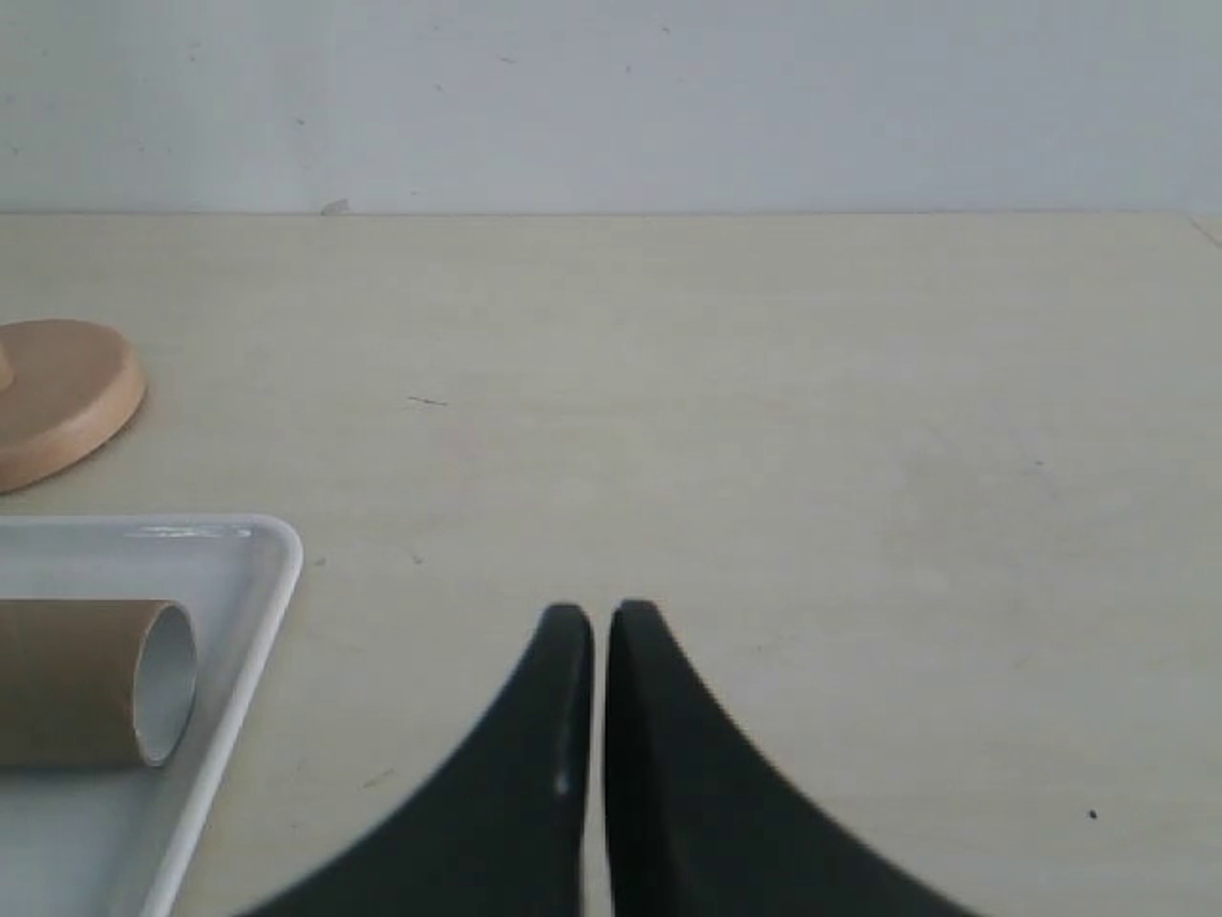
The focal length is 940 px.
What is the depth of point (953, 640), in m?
0.348
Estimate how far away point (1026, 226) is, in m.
0.646
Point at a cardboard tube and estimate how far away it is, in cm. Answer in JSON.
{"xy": [96, 673], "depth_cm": 28.5}
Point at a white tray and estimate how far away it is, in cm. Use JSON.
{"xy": [96, 845], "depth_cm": 28.8}
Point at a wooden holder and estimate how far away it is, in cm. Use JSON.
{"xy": [69, 373], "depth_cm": 47.0}
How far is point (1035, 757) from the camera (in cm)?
30.8
